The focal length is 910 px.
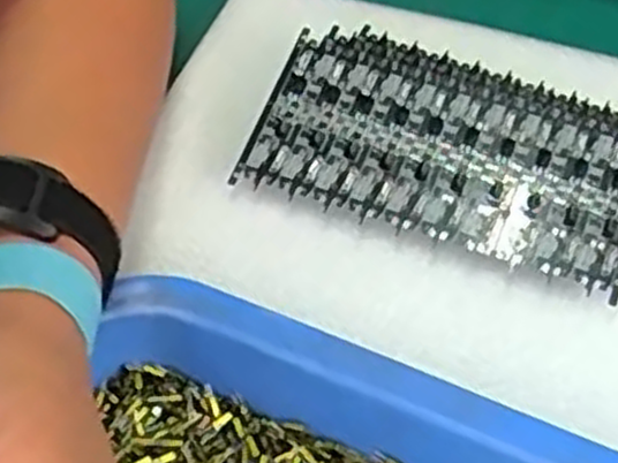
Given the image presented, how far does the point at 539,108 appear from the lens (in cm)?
38.6

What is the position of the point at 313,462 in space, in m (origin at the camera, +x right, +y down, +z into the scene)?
(0.003, 0.083, 0.330)

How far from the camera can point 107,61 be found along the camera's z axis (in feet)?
1.23

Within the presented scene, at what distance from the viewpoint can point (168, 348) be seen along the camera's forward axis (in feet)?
1.12

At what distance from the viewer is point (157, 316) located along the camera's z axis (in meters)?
0.34

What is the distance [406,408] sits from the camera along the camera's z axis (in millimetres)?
307

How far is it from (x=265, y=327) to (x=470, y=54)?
179 millimetres

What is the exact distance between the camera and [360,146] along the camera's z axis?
385 millimetres

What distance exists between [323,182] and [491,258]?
0.08m

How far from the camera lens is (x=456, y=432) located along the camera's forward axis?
0.30 meters

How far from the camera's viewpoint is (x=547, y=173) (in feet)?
1.21

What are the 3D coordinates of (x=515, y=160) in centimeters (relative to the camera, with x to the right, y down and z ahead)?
(8.8, -3.0, 37.4)

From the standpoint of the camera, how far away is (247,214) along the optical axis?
1.279 feet

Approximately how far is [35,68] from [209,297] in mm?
112

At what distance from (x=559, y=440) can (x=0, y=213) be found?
192 mm

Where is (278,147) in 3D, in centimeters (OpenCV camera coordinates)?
(-1.2, -3.6, 39.0)
